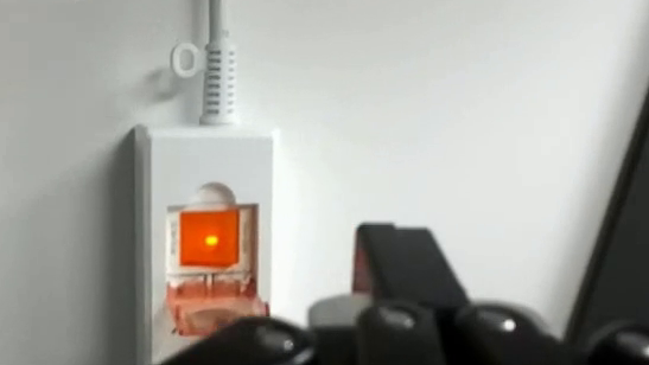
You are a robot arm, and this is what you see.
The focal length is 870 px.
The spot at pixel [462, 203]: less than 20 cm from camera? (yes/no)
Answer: No
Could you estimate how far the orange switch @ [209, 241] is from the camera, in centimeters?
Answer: That's 31.1 cm.
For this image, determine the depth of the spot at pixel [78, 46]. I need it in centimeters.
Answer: I'd say 31.6 cm.
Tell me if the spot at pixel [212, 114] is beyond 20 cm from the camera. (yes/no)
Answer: Yes
